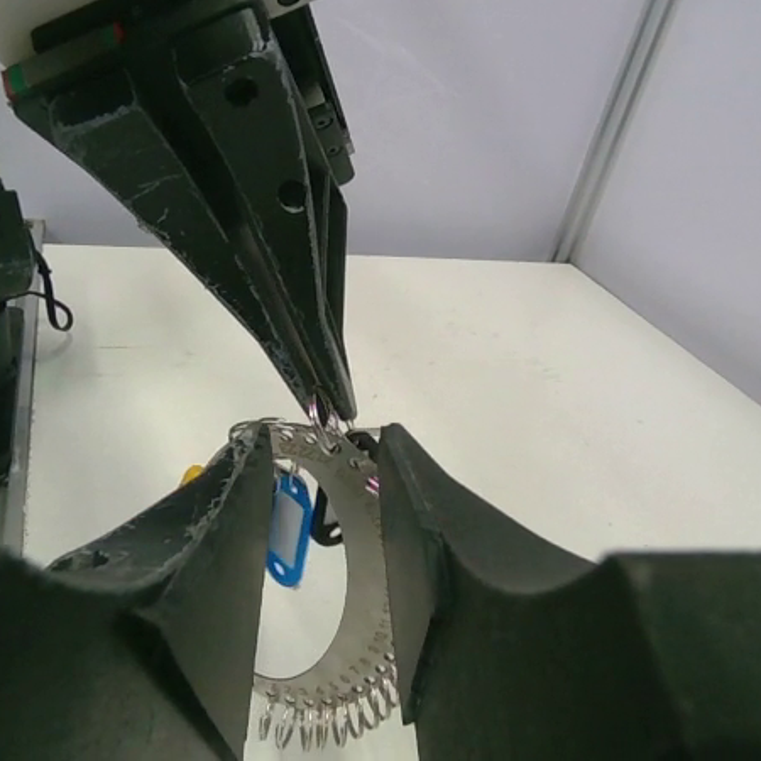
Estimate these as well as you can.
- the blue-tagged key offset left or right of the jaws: left by 1.2 cm
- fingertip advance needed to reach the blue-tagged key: 0.9 cm
